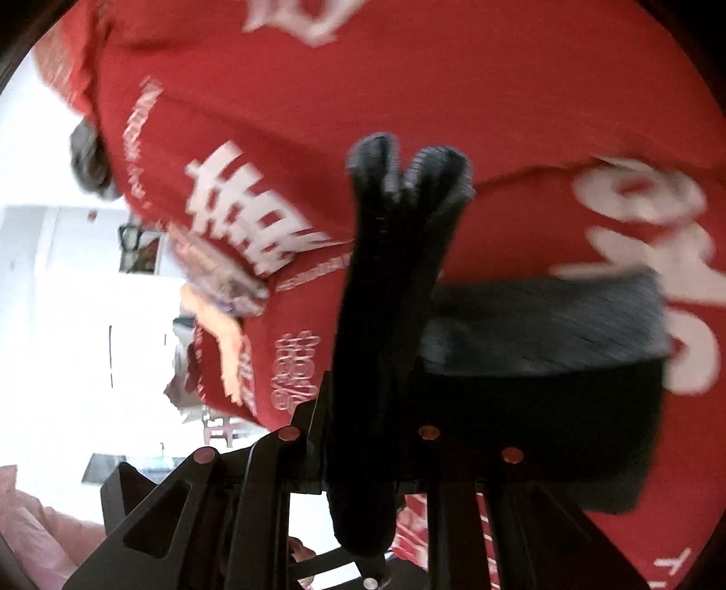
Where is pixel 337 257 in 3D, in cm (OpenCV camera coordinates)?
(-3.4, -9.4, 50.1)

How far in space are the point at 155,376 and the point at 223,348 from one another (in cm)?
252.6

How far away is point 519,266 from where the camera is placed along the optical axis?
0.23 metres

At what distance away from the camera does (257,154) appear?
1.003 ft

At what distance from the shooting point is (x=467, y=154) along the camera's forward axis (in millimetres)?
203

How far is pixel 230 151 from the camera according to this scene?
1.034 ft

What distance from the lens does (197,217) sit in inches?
21.53

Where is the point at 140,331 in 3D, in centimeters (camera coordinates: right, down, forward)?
(-231.9, 23.5, 234.3)

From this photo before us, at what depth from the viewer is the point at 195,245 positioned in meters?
0.61

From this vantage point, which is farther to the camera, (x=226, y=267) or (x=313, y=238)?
(x=226, y=267)

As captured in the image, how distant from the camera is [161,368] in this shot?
102.35 inches

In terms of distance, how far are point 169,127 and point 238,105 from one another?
0.541ft

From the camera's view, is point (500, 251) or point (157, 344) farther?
point (157, 344)

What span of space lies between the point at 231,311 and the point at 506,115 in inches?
33.06

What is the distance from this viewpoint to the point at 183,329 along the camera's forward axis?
9.856 ft

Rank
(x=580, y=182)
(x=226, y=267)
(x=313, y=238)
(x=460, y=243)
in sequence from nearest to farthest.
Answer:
(x=580, y=182) → (x=460, y=243) → (x=313, y=238) → (x=226, y=267)

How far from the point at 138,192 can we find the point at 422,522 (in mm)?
795
